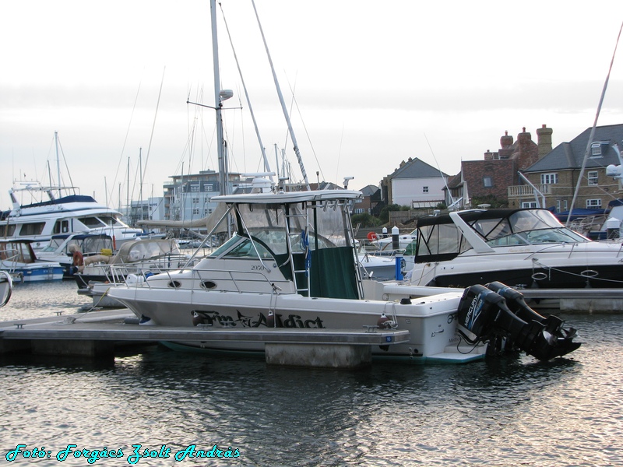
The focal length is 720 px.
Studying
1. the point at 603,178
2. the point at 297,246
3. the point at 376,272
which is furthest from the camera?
the point at 603,178

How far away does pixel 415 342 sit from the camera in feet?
39.7

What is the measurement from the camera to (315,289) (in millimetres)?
13094

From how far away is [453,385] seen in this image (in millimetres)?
11016

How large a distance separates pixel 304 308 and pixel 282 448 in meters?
4.13

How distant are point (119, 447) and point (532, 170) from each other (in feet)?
162

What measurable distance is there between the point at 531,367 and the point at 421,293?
3.20 metres

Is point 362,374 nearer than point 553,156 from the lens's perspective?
Yes

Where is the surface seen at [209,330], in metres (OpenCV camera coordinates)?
(-1.79, 1.71, 12.74)

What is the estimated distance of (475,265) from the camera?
18781mm

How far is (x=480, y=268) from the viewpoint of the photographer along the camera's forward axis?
18.7 meters

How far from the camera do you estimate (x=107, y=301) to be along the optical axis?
25.1 meters

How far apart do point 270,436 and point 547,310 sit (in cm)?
1168

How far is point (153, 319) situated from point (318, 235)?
146 inches

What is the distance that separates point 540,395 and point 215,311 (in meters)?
5.90

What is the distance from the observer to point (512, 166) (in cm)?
6166

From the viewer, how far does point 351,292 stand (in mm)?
13641

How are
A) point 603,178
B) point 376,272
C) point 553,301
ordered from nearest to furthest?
point 553,301, point 376,272, point 603,178

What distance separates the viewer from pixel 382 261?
2706 cm

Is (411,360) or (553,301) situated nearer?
(411,360)

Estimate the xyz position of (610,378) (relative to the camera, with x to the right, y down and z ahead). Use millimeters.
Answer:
(4628, 2250, 11195)

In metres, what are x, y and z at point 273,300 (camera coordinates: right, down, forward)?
(-0.67, 1.18, 12.79)
